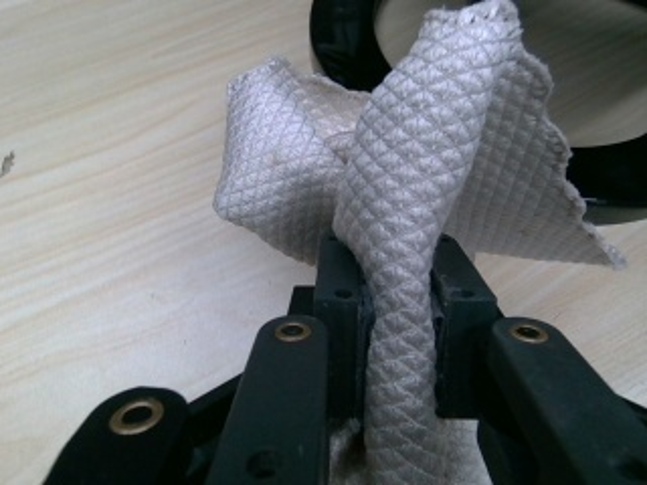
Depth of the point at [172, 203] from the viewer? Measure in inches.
The point at [172, 203] sits about 8.7 in away.
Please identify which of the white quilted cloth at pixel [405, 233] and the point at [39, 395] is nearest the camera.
The white quilted cloth at pixel [405, 233] is the nearer one.
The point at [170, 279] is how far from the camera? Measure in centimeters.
20.2 cm.
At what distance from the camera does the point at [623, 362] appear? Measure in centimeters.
It's 17.6 cm away.
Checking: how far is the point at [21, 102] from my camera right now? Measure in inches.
Its depth is about 10.1 in.
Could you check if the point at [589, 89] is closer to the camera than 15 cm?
Nope
